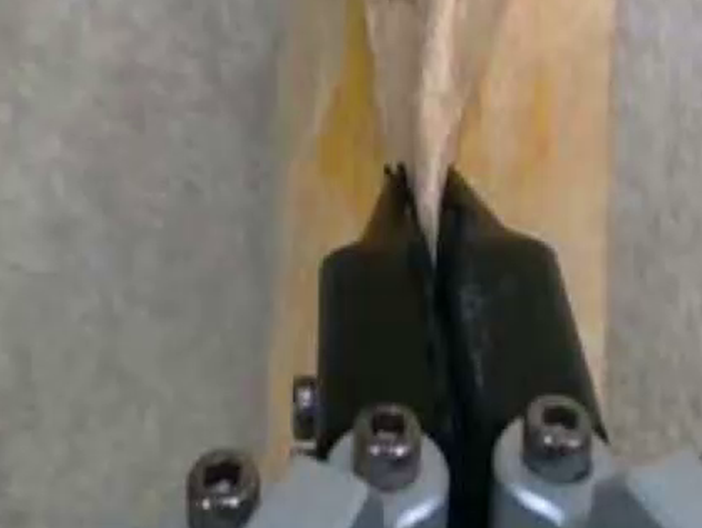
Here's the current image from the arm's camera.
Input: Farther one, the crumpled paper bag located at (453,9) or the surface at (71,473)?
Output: the surface at (71,473)
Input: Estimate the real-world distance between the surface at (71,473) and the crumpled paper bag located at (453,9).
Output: 11.7 cm
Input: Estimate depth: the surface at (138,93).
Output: 19.9 cm
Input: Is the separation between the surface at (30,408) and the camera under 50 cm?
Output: yes
